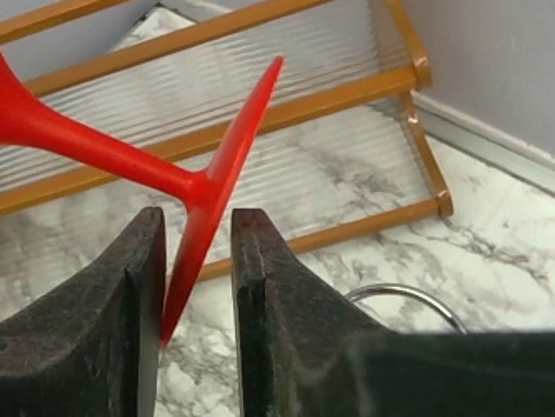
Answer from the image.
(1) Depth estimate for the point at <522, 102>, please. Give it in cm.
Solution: ~60.6 centimetres.
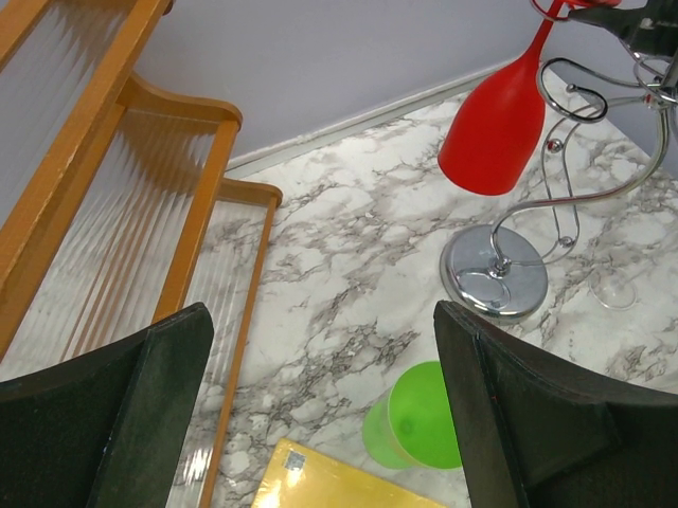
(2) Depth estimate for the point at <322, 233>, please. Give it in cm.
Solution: ~58.4 centimetres.
